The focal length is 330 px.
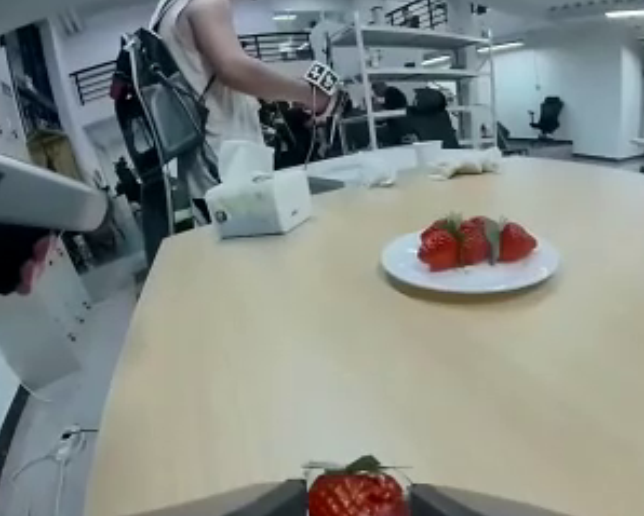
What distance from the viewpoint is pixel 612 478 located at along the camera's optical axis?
7.6 centimetres

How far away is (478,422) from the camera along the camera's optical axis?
120mm

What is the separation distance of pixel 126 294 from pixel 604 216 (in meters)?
3.34

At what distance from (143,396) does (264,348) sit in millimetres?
87

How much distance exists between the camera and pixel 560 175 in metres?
0.58

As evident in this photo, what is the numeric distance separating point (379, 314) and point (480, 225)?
0.424 feet

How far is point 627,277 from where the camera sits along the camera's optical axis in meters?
0.20

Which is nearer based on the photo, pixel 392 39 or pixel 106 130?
pixel 392 39

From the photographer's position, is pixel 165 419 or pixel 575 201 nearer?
pixel 165 419

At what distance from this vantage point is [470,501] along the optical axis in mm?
72

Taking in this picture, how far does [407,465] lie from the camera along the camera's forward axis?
0.358ft

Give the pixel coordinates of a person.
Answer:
(197, 44)

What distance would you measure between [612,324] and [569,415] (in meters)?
0.09

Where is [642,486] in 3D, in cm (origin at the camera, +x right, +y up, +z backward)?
(11.8, -7.9, -6.7)

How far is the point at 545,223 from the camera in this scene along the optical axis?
33.3 cm

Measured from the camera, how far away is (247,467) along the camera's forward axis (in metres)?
0.12

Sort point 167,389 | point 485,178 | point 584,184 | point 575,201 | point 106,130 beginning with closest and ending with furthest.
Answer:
point 167,389
point 575,201
point 584,184
point 485,178
point 106,130

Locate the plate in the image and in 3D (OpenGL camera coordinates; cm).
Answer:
[416,277], at (7.4, -1.4, -25.0)

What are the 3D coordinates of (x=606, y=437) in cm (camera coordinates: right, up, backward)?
(11.8, -7.0, -9.2)
